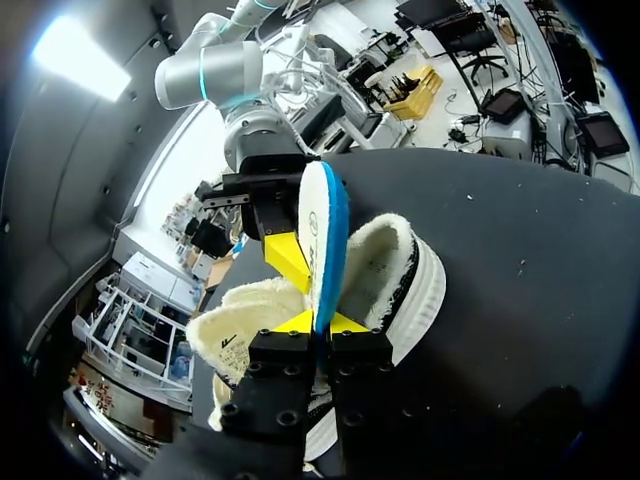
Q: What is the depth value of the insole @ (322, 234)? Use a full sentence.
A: From where the picture was taken, the insole @ (322, 234) is about 9.3 centimeters away.
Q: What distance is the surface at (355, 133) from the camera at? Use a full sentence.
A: From the viewpoint of this photo, the surface at (355, 133) is 133.2 centimeters away.
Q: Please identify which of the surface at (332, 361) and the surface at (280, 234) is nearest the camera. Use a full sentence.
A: Looking at the surface at (332, 361) and the surface at (280, 234), the camera sits closer to the surface at (332, 361).
